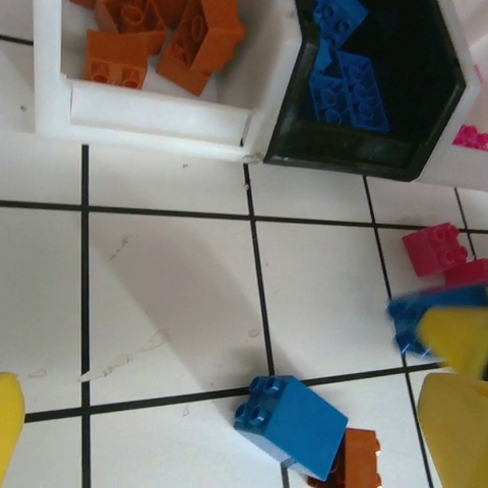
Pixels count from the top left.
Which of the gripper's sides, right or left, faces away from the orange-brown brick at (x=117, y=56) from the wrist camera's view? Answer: Right
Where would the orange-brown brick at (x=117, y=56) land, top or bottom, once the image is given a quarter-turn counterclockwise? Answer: Bottom
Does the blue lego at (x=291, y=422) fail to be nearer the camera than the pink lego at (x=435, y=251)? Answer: No
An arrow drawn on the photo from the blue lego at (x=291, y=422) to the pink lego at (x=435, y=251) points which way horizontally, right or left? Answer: Right
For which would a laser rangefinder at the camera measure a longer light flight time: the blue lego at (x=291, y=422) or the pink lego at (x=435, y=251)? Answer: The pink lego
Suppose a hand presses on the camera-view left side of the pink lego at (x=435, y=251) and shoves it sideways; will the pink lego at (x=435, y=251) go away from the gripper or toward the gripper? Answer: Away from the gripper
